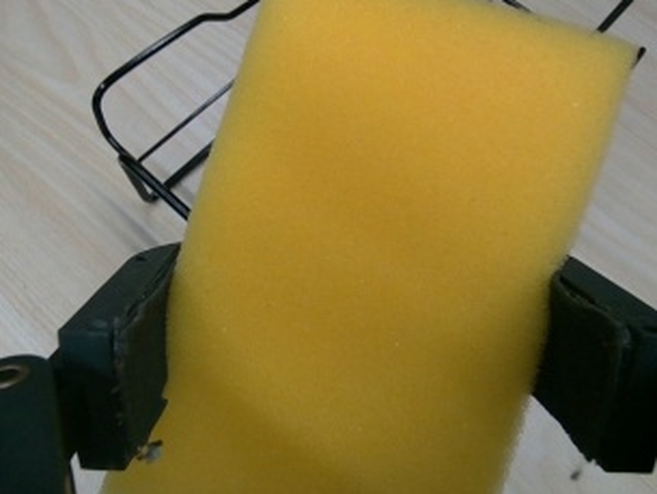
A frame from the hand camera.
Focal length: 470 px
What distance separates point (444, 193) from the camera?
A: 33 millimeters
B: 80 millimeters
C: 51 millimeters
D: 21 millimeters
B: 80 millimeters
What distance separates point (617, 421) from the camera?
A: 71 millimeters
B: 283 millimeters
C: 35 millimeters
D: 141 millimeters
A: 71 millimeters
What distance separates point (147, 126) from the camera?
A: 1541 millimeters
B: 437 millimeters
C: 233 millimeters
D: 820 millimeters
C: 233 millimeters
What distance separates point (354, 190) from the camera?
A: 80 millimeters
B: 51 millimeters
A: 80 millimeters
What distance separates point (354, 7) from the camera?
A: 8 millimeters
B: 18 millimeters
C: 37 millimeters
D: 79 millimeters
D: 79 millimeters
